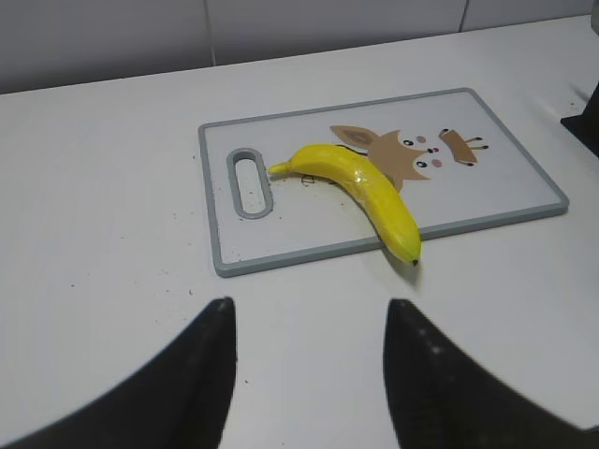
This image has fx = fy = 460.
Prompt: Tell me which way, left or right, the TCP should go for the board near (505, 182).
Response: Right for the board near (505, 182).

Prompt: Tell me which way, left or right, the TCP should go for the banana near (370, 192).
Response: Right for the banana near (370, 192).

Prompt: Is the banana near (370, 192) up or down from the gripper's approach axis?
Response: Go down.

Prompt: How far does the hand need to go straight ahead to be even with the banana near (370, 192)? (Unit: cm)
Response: 32.7 cm from the fingertips.

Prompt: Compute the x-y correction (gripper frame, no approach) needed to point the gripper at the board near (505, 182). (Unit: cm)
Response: The gripper should go 21.9 cm right and 7.9 cm down.

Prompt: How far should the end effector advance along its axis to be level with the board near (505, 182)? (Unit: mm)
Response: Around 383 mm to go.

